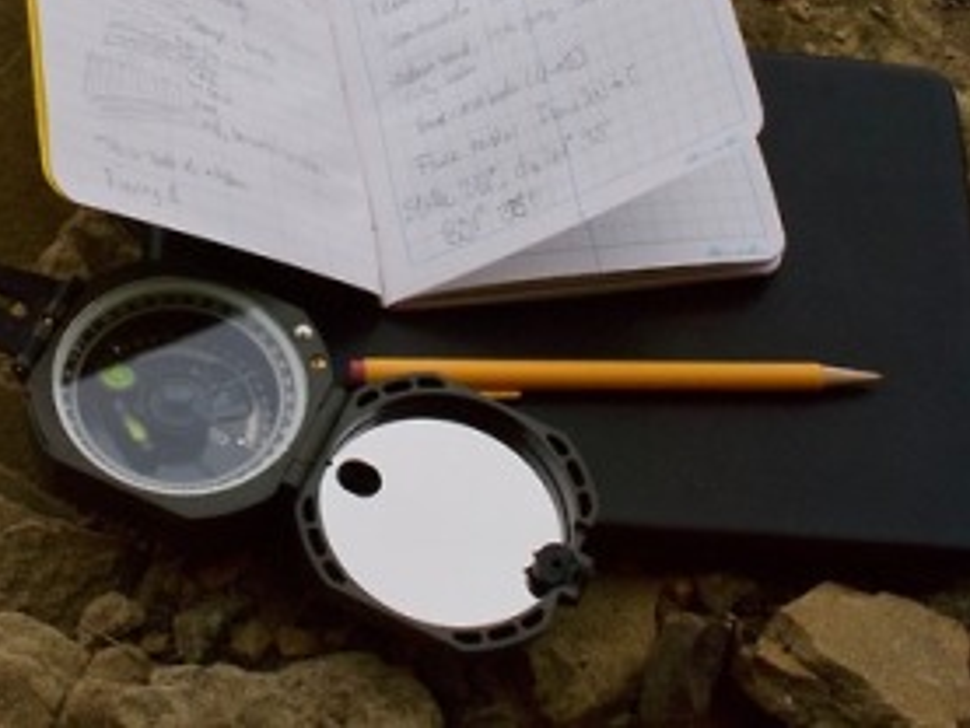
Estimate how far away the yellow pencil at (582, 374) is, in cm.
67.7
